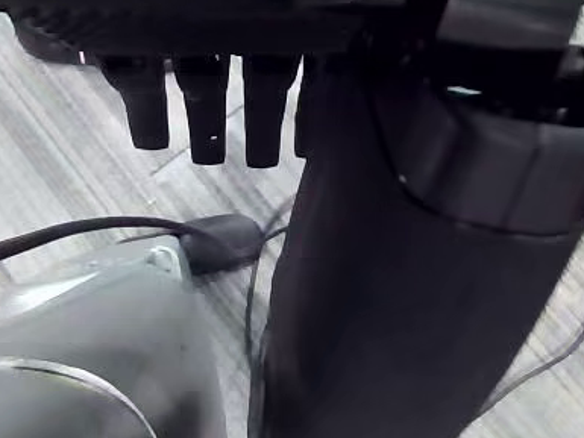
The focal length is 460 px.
How far into the scene is the surface at 56,172, counting from the camera? Round it.
=> The surface at 56,172 sits about 61 cm away.
camera to the surface at 392,193 distance pls
Round it.
=> Somewhere near 7 cm.
hey which is further back, the surface at 316,222 or the surface at 244,190
=> I think the surface at 244,190.
Please report the distance between the lens and the surface at 3,5. Round it.
=> I'd estimate 6 cm.
How far into the scene is the surface at 326,256, counting from the camera? Round it.
=> 8 cm, roughly.
What's the depth to the surface at 288,352? Round it.
=> It's roughly 9 cm from the lens.
